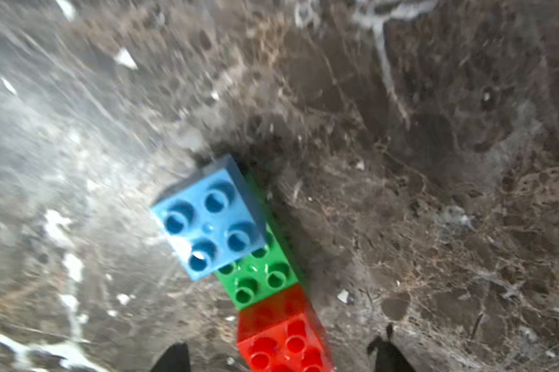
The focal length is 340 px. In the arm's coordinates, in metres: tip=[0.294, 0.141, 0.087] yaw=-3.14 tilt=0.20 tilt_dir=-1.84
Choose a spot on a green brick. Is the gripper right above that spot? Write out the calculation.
Green brick: at (264, 271)
Going straight down, the gripper lands at: (270, 258)
Offset right in the image ≈ -0.003 m
Offset up in the image ≈ -0.007 m
Image right, in the arm's axes = (cos(yaw), sin(yaw)) = (cos(-3.14), sin(-3.14)) = (-1.000, -0.002)
Image up, in the arm's axes = (-sin(yaw), cos(yaw)) = (0.002, -1.000)
Move = offset right × image right + offset up × image up = -0.003 × (-1.000, -0.002) + (-0.007) × (0.002, -1.000) = (0.003, 0.007) m
Target = tip + move = (0.294, 0.141) + (0.003, 0.007) = (0.297, 0.148) m
Length of the move = √(0.003² + 0.007²) = 0.008 m
Lined up (within 0.02 m)? 0.008 < 0.02, so yes
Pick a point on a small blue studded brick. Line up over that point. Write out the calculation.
Small blue studded brick: at (211, 217)
Going straight down, the gripper lands at: (270, 258)
Offset right in the image ≈ -0.022 m
Offset up in the image ≈ 0.026 m
Image right, in the arm's axes = (cos(yaw), sin(yaw)) = (cos(-3.14), sin(-3.14)) = (-1.000, -0.002)
Image up, in the arm's axes = (-sin(yaw), cos(yaw)) = (0.002, -1.000)
Move = offset right × image right + offset up × image up = -0.022 × (-1.000, -0.002) + 0.026 × (0.002, -1.000) = (0.022, -0.026) m
Target = tip + move = (0.294, 0.141) + (0.022, -0.026) = (0.316, 0.115) m
Length of the move = √(0.022² + (-0.026)²) = 0.034 m
Lined up already (within 0.02 m)? 0.034 ≥ 0.02, so no
